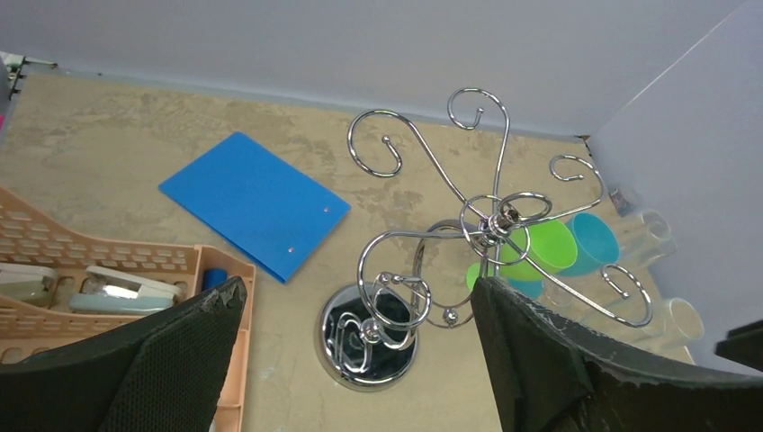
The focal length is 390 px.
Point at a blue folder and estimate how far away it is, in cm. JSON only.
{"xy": [258, 202], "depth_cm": 56.9}
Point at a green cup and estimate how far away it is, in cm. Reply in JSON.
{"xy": [552, 254], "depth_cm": 52.3}
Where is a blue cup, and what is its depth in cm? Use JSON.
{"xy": [596, 243], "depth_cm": 58.5}
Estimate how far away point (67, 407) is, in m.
0.06
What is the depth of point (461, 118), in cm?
85.3
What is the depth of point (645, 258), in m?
0.55
